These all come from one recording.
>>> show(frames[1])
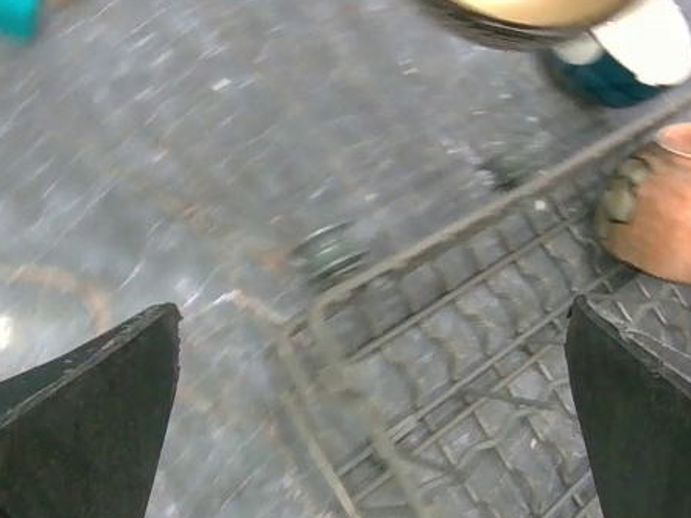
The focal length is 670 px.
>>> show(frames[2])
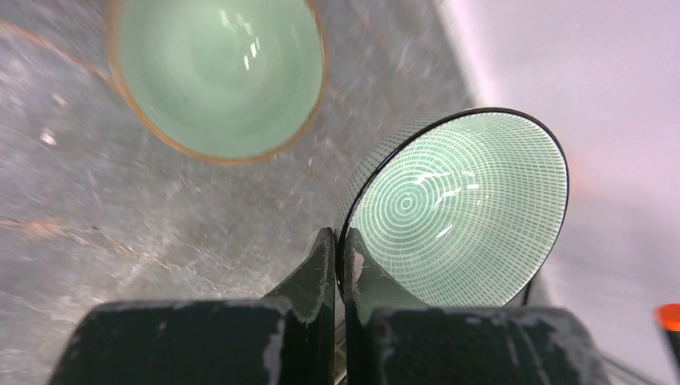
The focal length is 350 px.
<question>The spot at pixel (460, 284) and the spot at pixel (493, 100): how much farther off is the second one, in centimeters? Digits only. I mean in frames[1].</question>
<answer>6.9</answer>
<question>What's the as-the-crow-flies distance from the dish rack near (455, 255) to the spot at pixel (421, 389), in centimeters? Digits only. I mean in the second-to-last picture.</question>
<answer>8.7</answer>
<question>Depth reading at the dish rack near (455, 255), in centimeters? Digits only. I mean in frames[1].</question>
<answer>40.4</answer>
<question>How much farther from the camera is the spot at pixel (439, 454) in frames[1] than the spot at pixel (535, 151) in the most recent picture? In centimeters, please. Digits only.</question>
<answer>20.1</answer>
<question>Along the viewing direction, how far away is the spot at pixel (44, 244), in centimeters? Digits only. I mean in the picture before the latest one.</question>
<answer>30.9</answer>
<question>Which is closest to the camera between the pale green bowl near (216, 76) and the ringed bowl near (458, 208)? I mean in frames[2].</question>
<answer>ringed bowl</answer>
